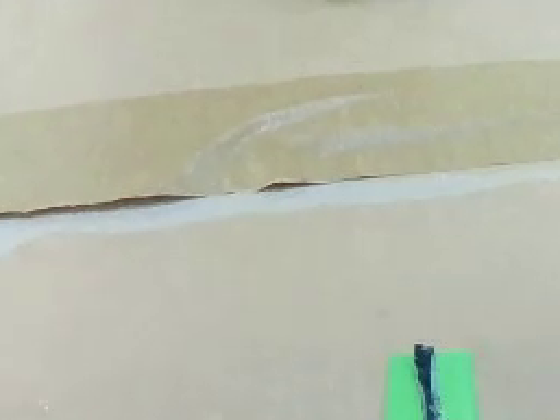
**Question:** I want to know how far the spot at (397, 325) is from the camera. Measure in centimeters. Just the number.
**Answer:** 17.2

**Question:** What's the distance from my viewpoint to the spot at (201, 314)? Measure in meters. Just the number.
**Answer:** 0.178

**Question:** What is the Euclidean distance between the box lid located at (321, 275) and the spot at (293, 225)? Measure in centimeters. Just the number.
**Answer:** 2.7

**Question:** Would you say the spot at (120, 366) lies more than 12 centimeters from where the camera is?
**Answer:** yep

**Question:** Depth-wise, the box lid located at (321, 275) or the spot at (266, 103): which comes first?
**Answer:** box lid located at (321, 275)

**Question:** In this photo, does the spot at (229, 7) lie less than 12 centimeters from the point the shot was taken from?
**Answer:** nope

